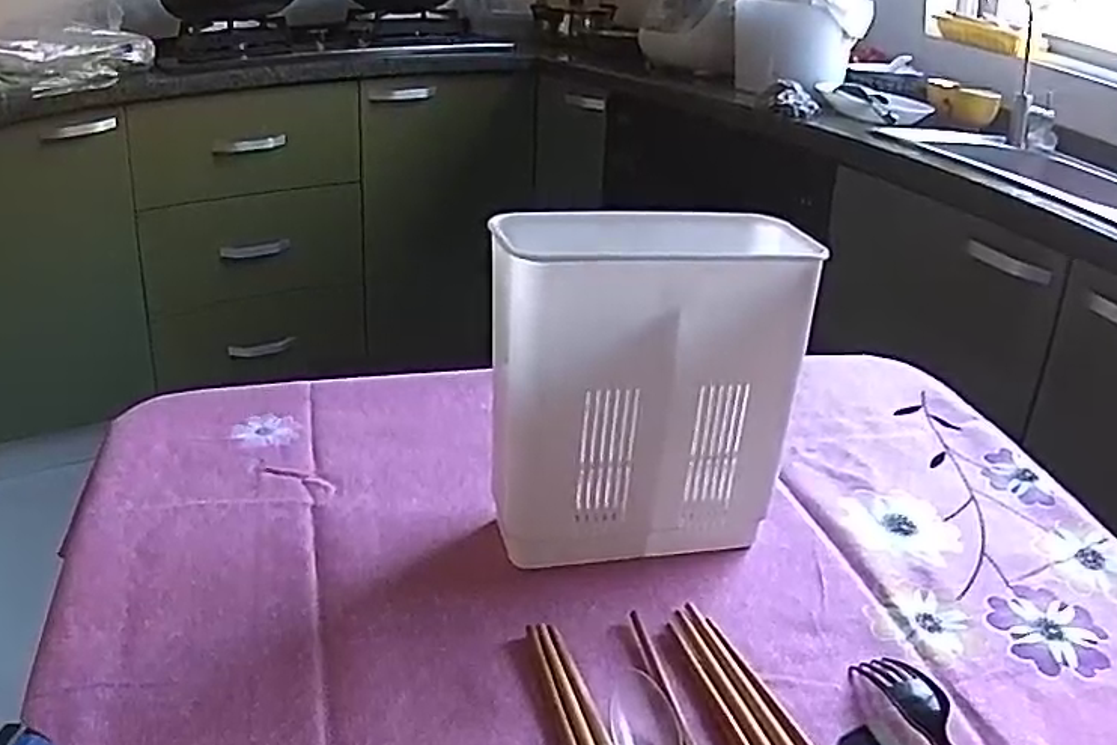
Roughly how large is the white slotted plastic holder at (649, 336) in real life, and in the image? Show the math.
True size ≈ 16.3 cm
Opposite edges: (658, 213), (664, 555)
Size in the image = √((664 - 658)² + (555 - 213)²) = 342 px
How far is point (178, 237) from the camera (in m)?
1.75
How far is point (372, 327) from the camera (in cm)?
202.9
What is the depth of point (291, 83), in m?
1.67
